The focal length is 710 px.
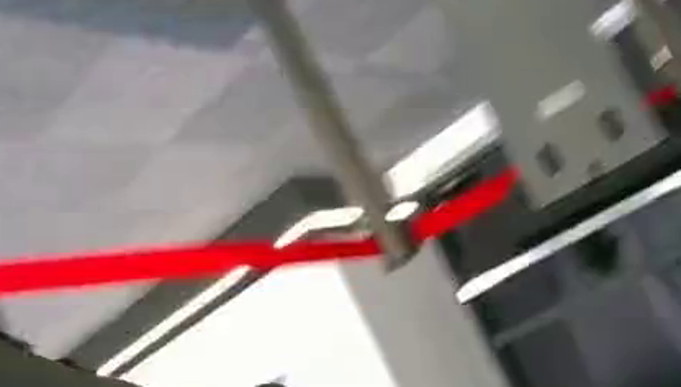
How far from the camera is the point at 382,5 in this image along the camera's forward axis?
7.815 feet

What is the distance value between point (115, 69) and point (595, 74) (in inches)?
56.99

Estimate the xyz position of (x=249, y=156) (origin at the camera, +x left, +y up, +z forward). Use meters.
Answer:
(0.370, 0.146, 2.979)

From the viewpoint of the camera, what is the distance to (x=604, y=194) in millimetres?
989

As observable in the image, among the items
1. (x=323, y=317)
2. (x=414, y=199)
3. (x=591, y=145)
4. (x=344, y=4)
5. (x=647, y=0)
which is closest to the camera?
(x=591, y=145)

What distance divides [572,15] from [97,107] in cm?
155.1

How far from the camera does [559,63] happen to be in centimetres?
107.3

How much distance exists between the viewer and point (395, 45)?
2.644 m

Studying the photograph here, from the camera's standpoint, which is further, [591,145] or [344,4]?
[344,4]

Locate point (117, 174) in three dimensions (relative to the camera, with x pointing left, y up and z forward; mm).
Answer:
(803, 63, 2618)

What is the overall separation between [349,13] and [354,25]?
0.277 feet

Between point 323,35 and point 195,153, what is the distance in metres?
0.710

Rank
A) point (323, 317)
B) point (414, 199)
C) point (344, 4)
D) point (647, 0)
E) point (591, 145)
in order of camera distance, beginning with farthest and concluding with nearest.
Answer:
1. point (414, 199)
2. point (323, 317)
3. point (344, 4)
4. point (647, 0)
5. point (591, 145)

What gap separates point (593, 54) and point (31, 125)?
166.1 centimetres

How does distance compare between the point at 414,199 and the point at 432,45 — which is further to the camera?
the point at 414,199

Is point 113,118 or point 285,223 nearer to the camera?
point 113,118

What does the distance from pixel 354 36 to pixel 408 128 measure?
41.79 inches

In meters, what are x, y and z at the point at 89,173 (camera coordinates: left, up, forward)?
(0.870, 0.066, 2.525)

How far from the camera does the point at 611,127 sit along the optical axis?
1016 mm

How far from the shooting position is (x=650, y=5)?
134.0cm

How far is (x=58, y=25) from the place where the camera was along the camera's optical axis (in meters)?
1.810

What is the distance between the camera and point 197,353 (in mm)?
3335

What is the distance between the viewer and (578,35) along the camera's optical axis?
1.068m
